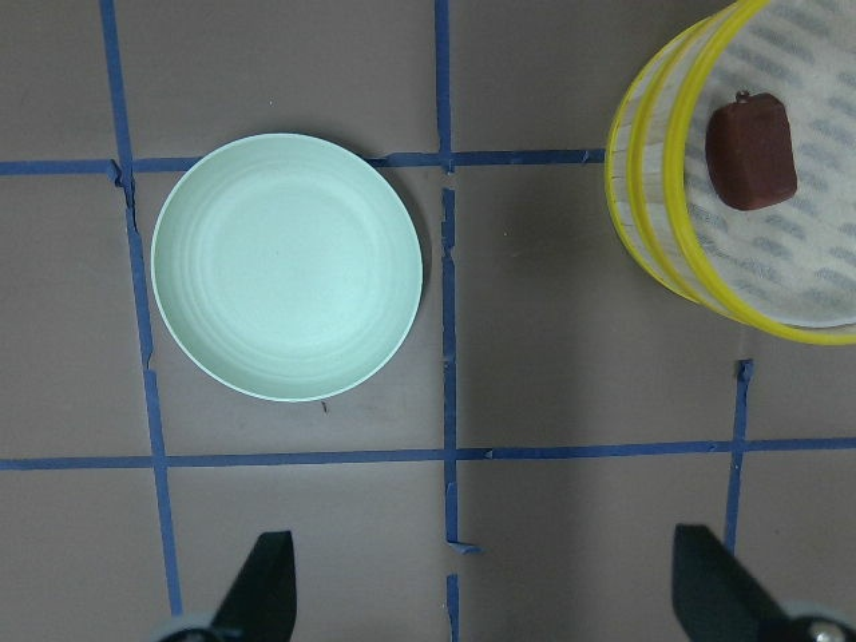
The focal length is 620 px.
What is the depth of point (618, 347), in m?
0.504
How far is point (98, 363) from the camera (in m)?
0.502
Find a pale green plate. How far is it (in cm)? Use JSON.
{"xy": [286, 260], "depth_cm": 48.2}
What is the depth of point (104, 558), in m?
0.537
